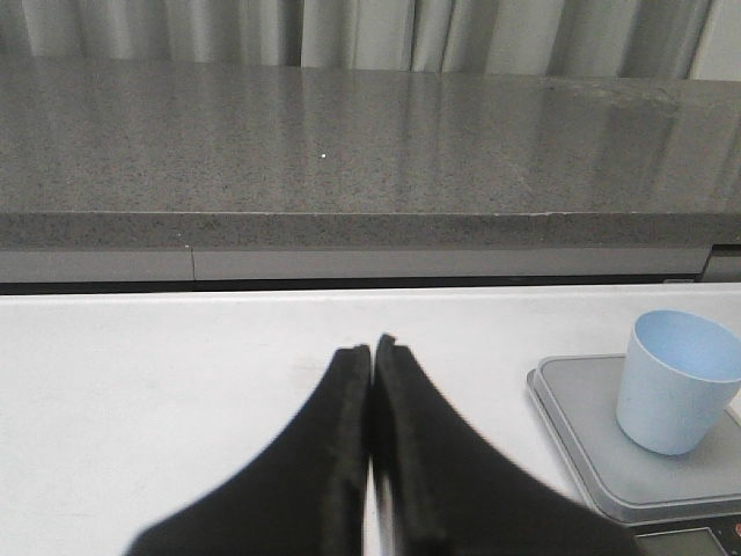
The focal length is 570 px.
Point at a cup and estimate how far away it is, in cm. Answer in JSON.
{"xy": [677, 380], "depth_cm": 36.5}
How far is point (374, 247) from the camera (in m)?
0.602
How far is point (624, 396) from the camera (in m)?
0.413
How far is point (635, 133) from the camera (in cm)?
86.2
